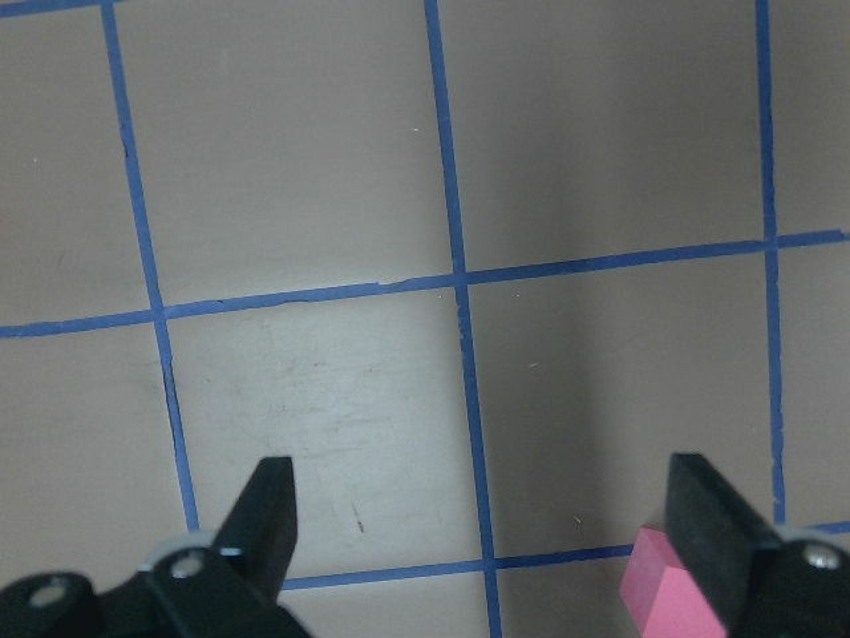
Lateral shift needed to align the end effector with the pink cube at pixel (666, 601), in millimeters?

Right: 148 mm

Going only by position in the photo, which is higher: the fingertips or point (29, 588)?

The fingertips

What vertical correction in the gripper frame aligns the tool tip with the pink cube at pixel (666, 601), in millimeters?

Down: 220 mm

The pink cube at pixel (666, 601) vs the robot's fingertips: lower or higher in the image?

Lower

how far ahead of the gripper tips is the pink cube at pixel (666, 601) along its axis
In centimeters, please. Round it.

~25 cm

